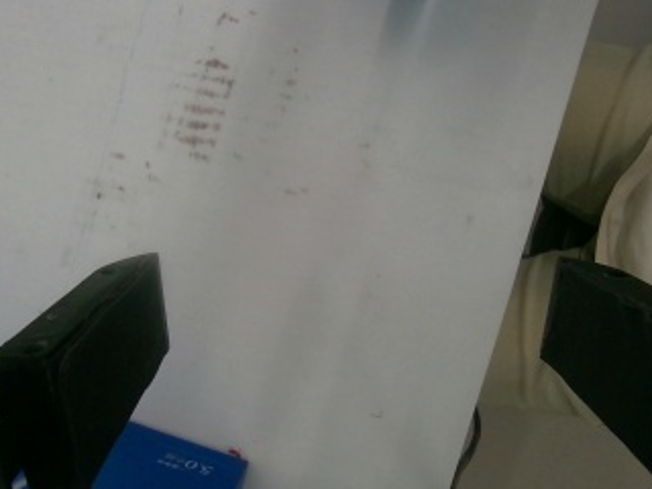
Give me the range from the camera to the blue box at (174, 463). 27.5 centimetres
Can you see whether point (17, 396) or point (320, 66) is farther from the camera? Point (320, 66)
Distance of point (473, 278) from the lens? 29.7 centimetres
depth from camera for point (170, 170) 30.5 centimetres
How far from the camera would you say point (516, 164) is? 29.7 centimetres
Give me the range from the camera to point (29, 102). 30.6 centimetres
